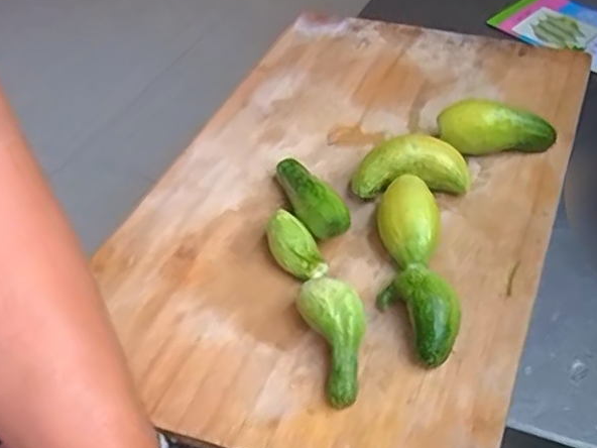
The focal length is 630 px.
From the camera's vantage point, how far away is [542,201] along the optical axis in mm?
486

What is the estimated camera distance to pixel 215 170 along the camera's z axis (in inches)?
22.54

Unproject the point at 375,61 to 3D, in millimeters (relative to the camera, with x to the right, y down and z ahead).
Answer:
(84, -170, 668)

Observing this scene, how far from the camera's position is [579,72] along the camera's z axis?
0.597 m

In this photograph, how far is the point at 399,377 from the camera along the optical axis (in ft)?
1.306

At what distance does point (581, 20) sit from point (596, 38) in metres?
0.041

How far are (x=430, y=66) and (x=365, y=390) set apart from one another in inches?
14.80

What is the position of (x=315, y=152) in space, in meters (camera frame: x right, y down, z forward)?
(0.018, -0.063, 0.578)

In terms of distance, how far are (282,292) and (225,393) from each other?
0.277 ft

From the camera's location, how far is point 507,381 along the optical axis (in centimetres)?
38.1

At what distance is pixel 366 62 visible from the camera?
26.42 inches

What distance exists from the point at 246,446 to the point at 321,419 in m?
0.046

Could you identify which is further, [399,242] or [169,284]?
[169,284]

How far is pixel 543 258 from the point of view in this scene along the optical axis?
45.7 cm

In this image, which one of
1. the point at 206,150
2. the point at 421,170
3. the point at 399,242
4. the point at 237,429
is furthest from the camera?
the point at 206,150

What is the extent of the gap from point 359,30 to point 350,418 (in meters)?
0.468

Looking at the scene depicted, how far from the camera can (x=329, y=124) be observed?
0.598m

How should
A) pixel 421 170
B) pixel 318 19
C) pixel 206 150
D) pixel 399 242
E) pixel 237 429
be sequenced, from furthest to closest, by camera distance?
pixel 318 19, pixel 206 150, pixel 421 170, pixel 399 242, pixel 237 429

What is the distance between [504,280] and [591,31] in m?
0.398

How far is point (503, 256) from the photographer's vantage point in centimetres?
45.4

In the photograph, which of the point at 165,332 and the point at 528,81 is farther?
the point at 528,81

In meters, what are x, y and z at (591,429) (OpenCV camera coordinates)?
(0.187, 0.132, 0.367)

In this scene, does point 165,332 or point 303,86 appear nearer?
point 165,332
